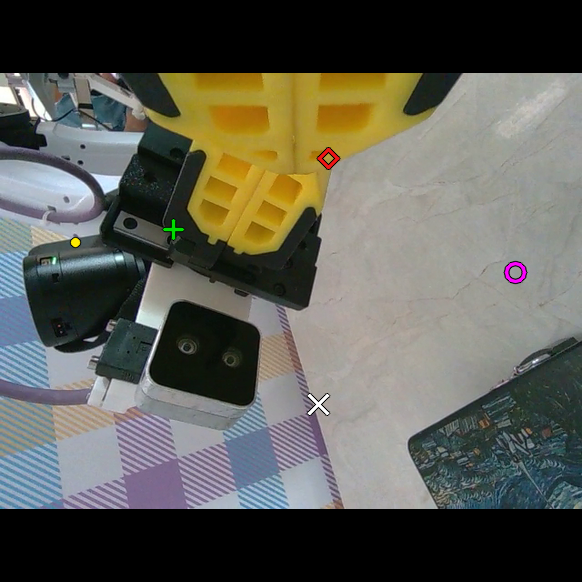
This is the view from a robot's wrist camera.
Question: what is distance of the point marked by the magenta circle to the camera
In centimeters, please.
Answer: 28.8

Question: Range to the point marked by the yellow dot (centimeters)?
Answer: 21.1

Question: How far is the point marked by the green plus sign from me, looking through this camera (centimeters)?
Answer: 13.9

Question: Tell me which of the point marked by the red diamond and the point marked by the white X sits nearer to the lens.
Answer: point marked by the red diamond

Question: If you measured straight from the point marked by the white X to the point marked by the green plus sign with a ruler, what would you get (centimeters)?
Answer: 57.9

